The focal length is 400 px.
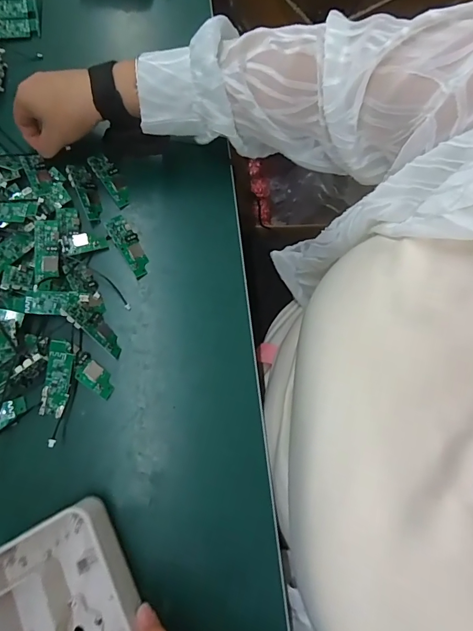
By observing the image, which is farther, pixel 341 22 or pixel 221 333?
pixel 221 333

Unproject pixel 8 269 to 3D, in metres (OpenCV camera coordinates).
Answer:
(-0.225, -0.045, 0.364)

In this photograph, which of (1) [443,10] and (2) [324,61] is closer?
(1) [443,10]

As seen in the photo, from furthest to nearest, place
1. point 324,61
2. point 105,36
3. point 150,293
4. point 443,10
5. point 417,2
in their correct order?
point 417,2 → point 105,36 → point 150,293 → point 324,61 → point 443,10

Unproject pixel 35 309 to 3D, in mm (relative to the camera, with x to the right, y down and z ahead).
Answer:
(-197, -6, 370)

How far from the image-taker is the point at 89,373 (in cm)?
38.2

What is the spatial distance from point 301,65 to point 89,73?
189 millimetres

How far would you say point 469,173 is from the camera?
22.7cm

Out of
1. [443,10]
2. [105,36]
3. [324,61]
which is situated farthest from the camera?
[105,36]

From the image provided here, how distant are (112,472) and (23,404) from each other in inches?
4.14

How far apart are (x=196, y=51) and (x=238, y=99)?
0.055 m

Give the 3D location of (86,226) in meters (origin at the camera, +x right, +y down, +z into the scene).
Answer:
(-0.165, -0.098, 0.411)

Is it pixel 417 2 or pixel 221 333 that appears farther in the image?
pixel 417 2

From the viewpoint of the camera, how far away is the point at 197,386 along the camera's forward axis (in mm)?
401

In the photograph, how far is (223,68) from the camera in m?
0.323

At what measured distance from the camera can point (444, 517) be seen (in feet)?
0.729

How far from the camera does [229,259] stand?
0.435m

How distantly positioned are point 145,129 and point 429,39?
239mm

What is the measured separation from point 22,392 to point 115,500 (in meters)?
0.130

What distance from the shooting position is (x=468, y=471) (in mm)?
217

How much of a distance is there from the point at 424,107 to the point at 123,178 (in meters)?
0.297

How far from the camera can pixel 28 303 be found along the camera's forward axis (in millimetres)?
366

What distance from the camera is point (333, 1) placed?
83.8cm
